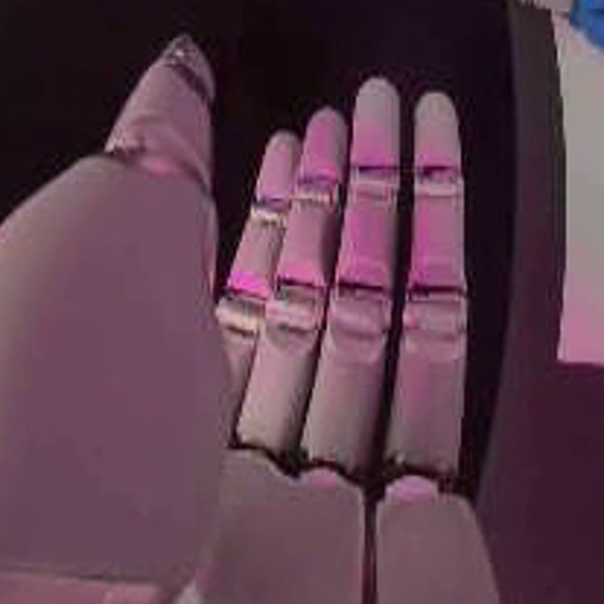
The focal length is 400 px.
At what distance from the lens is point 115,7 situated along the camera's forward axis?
0.654 m

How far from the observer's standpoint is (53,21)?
2.097 feet

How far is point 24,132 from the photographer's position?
0.615m

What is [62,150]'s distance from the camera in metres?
0.621

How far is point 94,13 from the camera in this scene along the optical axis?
25.55 inches

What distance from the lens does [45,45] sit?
0.633m

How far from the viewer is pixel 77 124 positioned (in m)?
0.627

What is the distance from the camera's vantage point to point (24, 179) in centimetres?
60.8
